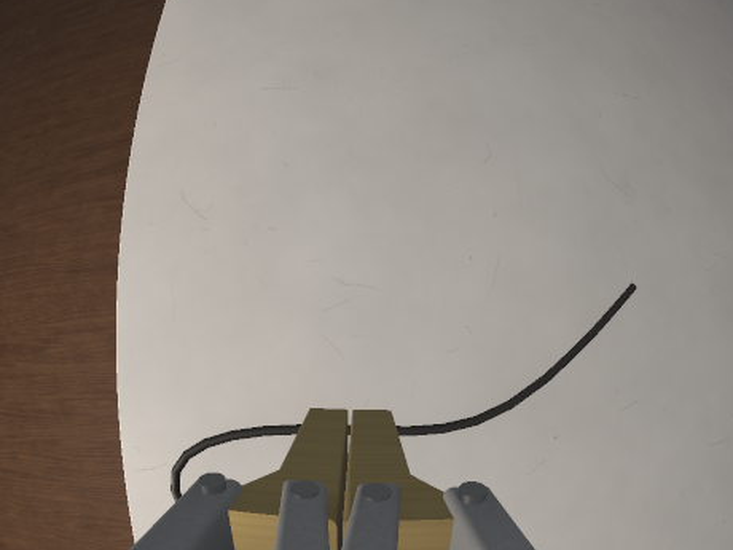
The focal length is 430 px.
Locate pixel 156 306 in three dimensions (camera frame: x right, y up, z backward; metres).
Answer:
(-0.129, -0.018, -0.241)

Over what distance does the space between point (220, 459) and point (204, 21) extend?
0.35m

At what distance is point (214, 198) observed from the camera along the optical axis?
26.4cm

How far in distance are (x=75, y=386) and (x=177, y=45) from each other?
1.19 m

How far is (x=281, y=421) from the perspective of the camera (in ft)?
0.74

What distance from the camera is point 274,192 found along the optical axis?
26.7cm

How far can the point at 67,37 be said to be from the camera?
4.912 ft

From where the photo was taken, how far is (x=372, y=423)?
91mm

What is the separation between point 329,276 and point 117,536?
1.26m

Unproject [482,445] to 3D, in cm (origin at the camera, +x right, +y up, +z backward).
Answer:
(6.7, -9.8, -22.8)

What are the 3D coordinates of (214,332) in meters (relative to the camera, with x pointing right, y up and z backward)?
(-0.089, -0.033, -0.239)

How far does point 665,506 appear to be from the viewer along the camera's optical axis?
217 mm

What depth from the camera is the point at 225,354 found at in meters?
0.24

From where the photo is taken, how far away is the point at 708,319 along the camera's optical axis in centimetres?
25.9

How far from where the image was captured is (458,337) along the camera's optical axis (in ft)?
0.81
